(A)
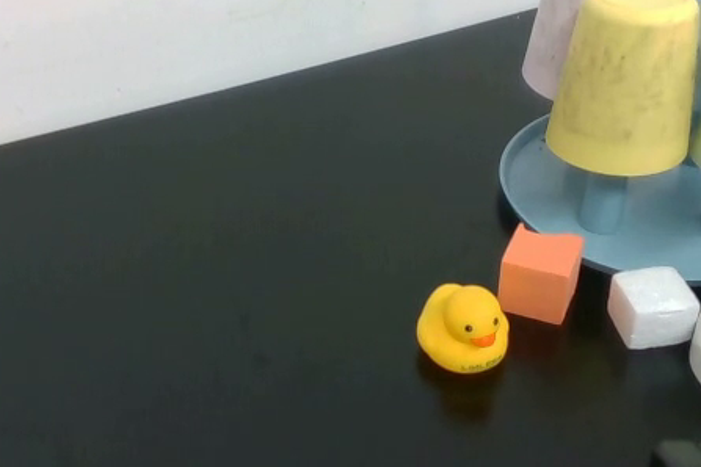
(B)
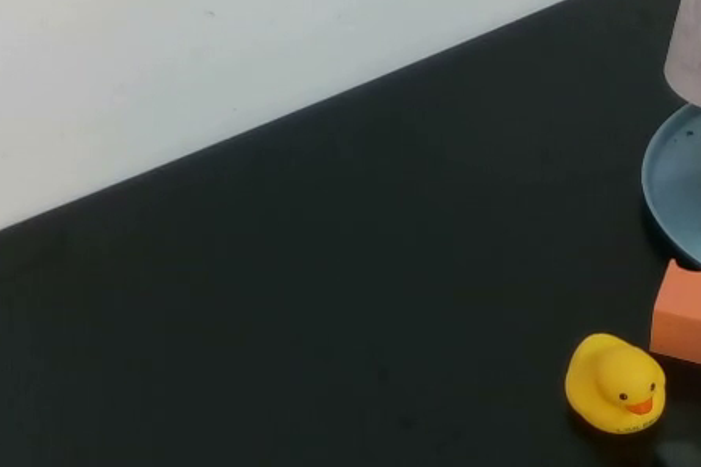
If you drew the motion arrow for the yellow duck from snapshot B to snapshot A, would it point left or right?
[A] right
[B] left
[B]
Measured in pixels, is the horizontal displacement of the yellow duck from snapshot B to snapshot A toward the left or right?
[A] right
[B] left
[B]
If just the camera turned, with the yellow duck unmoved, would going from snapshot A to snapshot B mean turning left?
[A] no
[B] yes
[B]
